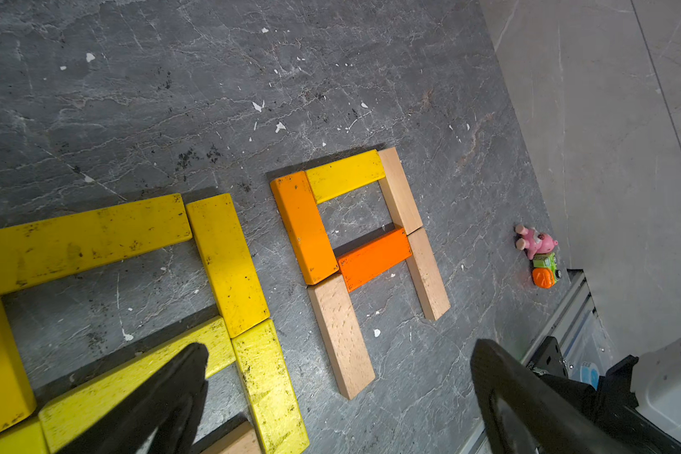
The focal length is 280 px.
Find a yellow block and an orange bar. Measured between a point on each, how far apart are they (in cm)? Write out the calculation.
Yellow block: at (34, 252), depth ≈ 14.4 cm
Orange bar: at (377, 256), depth ≈ 26.9 cm
Offset in the image plane ≈ 19.5 cm
Depth offset = 26.9 − 14.4 = 12.5 cm
Straight-line distance = √(offset in the image plane² + depth offset²) = √(19.5² + 12.5²) = 23.2 cm
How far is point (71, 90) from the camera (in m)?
0.177
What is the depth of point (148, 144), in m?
0.195
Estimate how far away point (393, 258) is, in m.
0.280
